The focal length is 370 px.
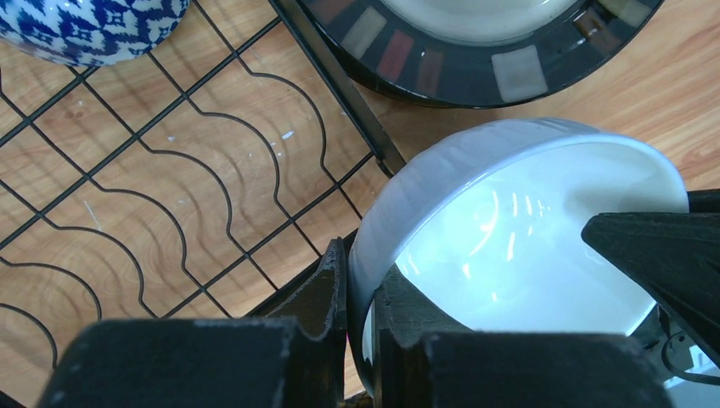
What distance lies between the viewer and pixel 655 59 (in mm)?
262

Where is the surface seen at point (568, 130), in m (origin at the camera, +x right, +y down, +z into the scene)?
(0.055, -0.021, 0.100)

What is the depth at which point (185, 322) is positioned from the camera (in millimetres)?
34

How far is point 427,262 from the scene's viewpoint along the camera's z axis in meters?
0.15

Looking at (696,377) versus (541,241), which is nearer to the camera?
(541,241)

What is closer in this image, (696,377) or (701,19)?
(701,19)

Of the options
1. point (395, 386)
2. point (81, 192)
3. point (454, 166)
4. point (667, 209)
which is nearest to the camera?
point (395, 386)

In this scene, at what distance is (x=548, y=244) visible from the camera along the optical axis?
157mm

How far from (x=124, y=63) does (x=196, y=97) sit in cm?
4.2

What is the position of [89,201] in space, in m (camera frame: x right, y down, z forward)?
(-0.172, -0.003, 0.226)

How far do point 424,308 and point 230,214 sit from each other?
18.9cm

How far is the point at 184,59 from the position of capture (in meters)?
0.21

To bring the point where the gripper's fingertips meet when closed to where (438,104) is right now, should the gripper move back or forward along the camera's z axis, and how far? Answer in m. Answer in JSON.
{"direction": "forward", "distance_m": 0.044}

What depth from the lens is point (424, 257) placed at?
0.499ft

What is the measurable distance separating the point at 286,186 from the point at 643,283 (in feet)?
0.64

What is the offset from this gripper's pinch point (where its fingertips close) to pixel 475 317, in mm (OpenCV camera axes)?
(49, 31, 10)

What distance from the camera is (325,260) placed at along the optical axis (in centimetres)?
11.8

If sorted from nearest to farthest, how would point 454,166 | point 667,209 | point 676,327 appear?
1. point 454,166
2. point 667,209
3. point 676,327

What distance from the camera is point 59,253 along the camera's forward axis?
23.1 centimetres

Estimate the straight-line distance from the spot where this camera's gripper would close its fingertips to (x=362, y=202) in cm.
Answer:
10.8

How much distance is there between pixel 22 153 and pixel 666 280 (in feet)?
1.05

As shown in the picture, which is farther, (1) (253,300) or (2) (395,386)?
(1) (253,300)

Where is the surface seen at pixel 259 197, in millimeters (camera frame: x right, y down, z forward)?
(-71, -6, 243)

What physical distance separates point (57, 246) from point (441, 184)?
256mm

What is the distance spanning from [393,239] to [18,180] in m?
0.25

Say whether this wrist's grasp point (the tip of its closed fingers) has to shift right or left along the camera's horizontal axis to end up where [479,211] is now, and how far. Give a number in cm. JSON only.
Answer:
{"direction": "right", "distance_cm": 4.8}

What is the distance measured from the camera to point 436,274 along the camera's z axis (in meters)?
0.15
